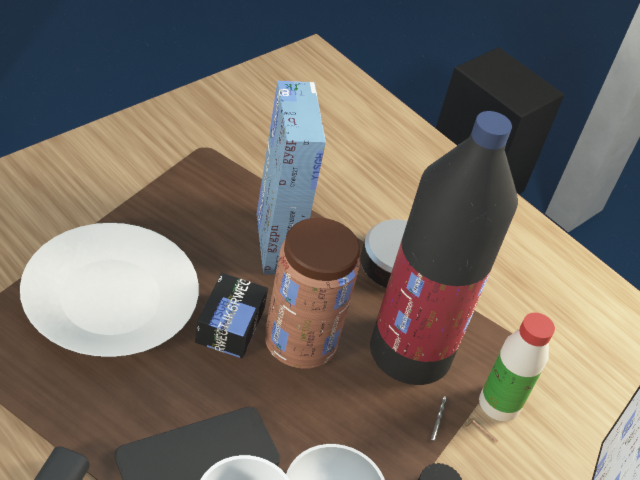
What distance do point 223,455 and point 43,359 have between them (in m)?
0.203

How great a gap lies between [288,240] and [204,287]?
0.177 metres

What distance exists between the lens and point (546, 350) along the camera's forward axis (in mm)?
938

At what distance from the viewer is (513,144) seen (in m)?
2.360

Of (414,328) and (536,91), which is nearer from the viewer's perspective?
(414,328)

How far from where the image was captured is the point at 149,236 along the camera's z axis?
1075mm

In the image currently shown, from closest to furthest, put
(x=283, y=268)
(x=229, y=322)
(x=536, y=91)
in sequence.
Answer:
(x=283, y=268) → (x=229, y=322) → (x=536, y=91)

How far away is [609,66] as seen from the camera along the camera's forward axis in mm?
3079

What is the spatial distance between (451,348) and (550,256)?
0.254 m

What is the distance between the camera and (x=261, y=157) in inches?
47.98

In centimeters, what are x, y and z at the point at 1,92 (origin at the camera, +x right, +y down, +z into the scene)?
(-81.5, -37.8, 256.4)

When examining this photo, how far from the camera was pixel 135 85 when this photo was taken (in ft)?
8.746

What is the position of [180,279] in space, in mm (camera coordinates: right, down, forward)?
(-146, 41, 1046)

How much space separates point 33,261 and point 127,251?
99 millimetres

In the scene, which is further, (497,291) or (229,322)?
(497,291)

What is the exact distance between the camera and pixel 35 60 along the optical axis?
267.3cm

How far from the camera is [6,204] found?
3.614 ft

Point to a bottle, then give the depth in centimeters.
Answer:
[517, 368], 94.3 centimeters
